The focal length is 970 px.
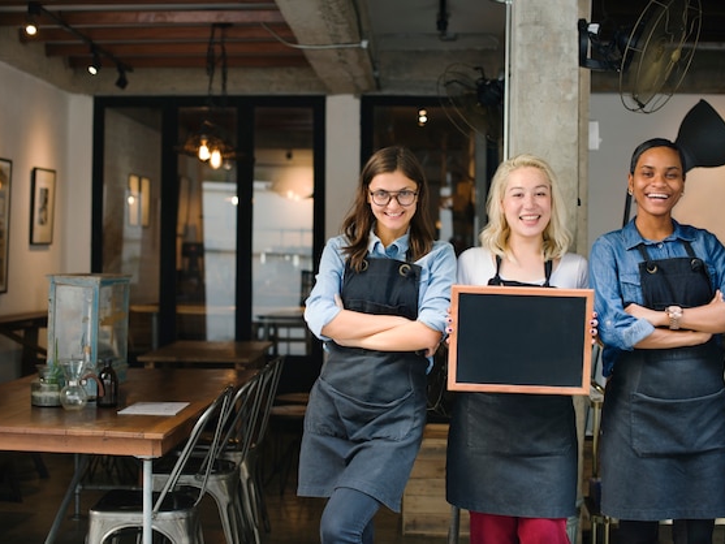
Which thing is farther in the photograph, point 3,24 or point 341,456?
point 3,24

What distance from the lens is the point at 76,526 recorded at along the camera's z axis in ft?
17.5

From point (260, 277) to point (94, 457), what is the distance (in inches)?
113

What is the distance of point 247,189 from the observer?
9.01 m

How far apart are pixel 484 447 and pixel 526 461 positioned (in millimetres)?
130

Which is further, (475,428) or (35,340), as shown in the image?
(35,340)

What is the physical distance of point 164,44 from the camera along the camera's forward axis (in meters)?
8.06

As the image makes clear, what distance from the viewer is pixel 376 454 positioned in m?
2.94

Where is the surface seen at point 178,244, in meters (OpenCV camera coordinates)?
(-1.71, -0.26, 9.07)

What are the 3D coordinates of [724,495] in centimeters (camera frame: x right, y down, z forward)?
(112, 69, 302)

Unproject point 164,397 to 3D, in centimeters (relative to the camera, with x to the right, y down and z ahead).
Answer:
(-92, 58, 450)

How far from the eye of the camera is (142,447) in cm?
358

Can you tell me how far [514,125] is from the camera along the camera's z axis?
3.85m

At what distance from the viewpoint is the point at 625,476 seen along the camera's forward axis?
3031mm

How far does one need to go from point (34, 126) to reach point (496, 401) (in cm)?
642

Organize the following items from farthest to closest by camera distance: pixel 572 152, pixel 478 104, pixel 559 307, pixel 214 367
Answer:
pixel 214 367 → pixel 478 104 → pixel 572 152 → pixel 559 307

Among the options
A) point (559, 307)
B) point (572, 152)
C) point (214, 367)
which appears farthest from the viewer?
point (214, 367)

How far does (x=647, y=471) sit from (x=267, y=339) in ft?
20.7

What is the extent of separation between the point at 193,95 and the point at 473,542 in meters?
6.66

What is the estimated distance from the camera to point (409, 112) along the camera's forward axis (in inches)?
350

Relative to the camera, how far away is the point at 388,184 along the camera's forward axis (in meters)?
3.06

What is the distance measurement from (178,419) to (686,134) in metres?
2.45
